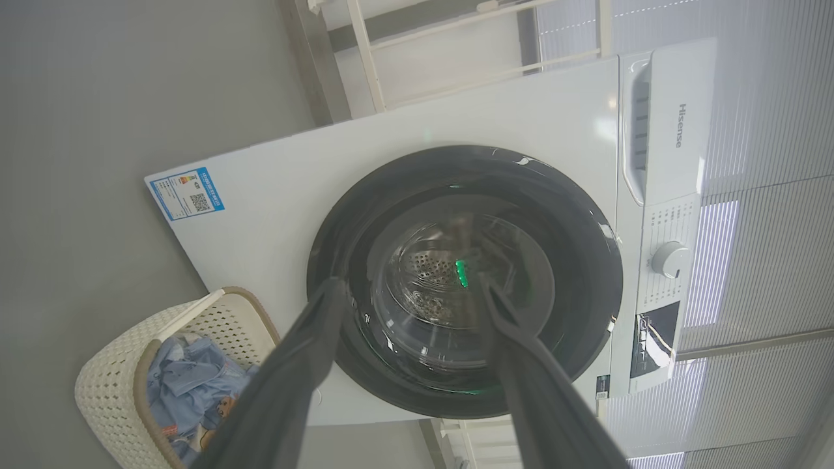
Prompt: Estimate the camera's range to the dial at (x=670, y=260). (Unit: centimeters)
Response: Maybe 44.4 centimeters.

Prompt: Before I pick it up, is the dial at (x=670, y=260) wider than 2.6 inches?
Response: nope

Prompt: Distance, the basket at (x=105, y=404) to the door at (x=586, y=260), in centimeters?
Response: That's roughly 59.8 centimeters.

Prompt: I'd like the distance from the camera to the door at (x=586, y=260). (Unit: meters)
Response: Estimated at 0.438 meters.

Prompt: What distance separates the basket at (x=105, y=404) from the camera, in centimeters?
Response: It's about 33.1 centimeters away.

